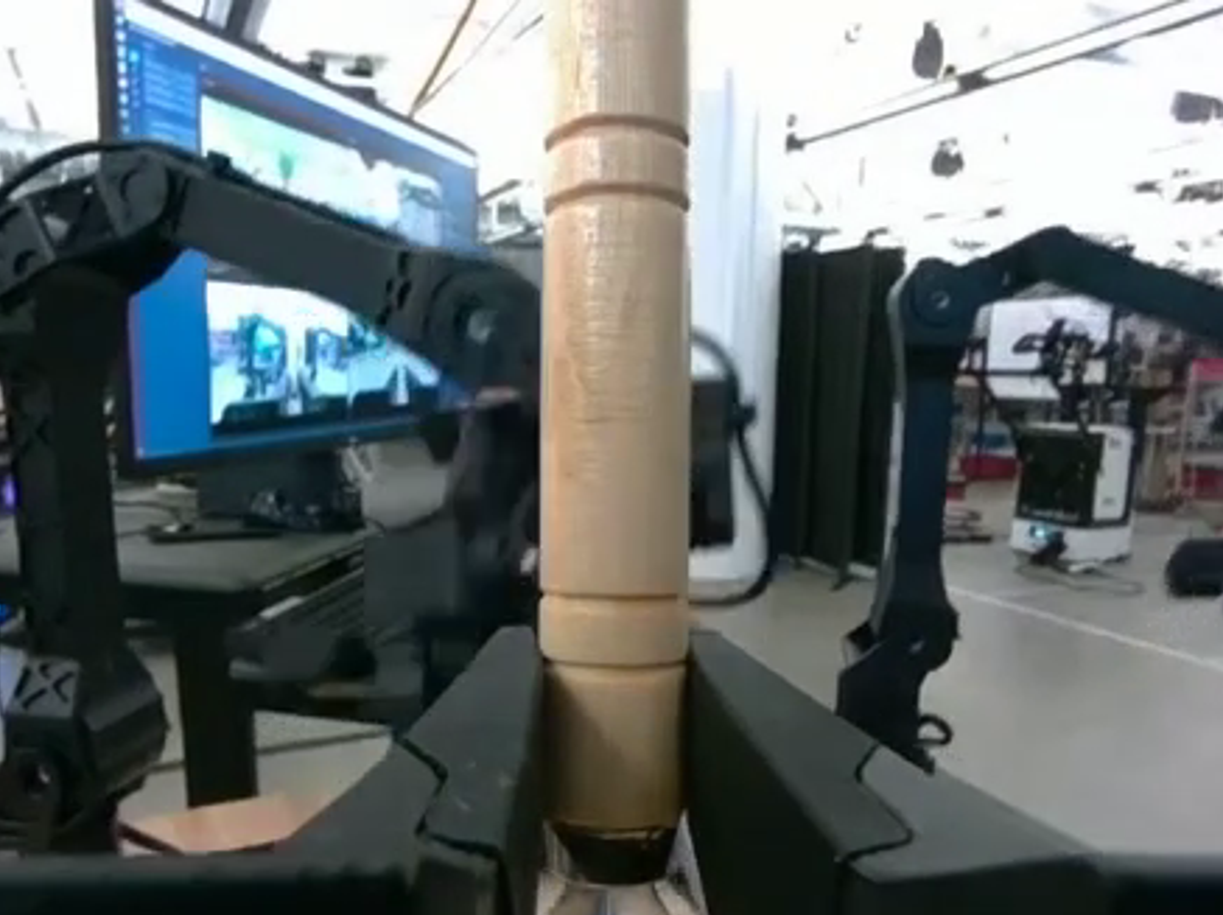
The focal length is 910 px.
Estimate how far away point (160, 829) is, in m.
0.652
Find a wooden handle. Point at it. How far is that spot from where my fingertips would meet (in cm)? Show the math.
Where the fingertips would meet: at (612, 670), depth: about 11.0 cm
Wooden handle: at (617, 141), depth: about 9.1 cm
Ahead = object depth - fingertip depth = 9.1 - 11.0 = -1.9 cm
Right of the fingertips: about -0.1 cm
Down from the fingertips: about -5.6 cm
Total distance = sqrt(ahead^2 + right^2 + down^2) = sqrt((-1.9)^2 + (-0.1)^2 + (-5.6)^2) = 5.9 cm
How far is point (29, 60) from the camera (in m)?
4.251
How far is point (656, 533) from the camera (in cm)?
9.4
